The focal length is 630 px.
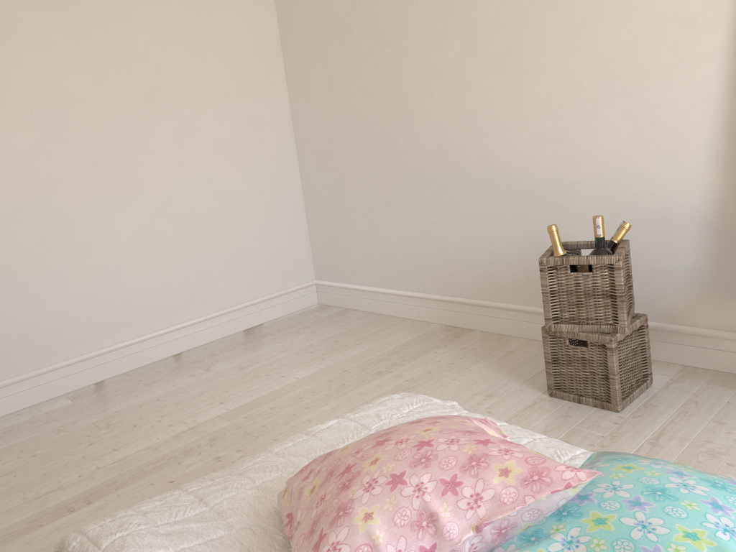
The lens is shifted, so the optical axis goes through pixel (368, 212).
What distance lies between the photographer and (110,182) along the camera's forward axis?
10.6ft

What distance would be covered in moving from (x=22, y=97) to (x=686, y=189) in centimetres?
290

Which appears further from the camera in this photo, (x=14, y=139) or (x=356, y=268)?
(x=356, y=268)

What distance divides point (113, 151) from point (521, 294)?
216 cm

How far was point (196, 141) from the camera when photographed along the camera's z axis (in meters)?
3.56

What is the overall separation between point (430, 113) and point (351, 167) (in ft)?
2.24

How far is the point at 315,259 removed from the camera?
4.10 metres

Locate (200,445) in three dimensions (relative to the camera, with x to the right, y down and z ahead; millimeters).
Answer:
(-616, 859, 2336)

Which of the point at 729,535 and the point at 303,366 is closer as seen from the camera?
the point at 729,535

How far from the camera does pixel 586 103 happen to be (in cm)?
258

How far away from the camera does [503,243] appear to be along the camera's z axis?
300 centimetres

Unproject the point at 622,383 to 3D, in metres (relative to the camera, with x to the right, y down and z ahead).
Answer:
(0.88, 0.59, 2.20)

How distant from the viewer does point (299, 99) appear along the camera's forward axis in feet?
12.9

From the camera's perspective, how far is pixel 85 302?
3.15 metres

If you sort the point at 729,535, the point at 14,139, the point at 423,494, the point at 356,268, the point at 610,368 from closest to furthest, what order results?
1. the point at 729,535
2. the point at 423,494
3. the point at 610,368
4. the point at 14,139
5. the point at 356,268

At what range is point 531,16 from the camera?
268cm

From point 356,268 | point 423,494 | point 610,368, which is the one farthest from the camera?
point 356,268

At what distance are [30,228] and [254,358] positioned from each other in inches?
48.7

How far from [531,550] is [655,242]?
2.07 metres

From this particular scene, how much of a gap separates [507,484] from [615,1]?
2201mm

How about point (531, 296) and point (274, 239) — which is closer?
point (531, 296)

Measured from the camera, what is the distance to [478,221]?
3.08 meters

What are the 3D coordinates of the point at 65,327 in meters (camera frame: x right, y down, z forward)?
(-1.47, 0.56, 3.09)
